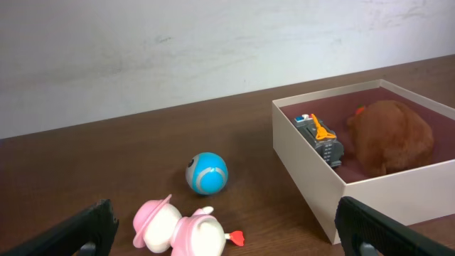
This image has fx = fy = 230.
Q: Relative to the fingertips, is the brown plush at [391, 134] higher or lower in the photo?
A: higher
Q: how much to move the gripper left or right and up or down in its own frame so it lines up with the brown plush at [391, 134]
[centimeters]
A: right by 21.2 / down by 6.5
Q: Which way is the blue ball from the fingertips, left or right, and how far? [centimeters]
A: left by 2.7
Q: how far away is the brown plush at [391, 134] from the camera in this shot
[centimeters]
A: 29.7
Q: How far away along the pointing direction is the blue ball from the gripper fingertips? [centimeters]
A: 17.5
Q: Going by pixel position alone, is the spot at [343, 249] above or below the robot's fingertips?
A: below
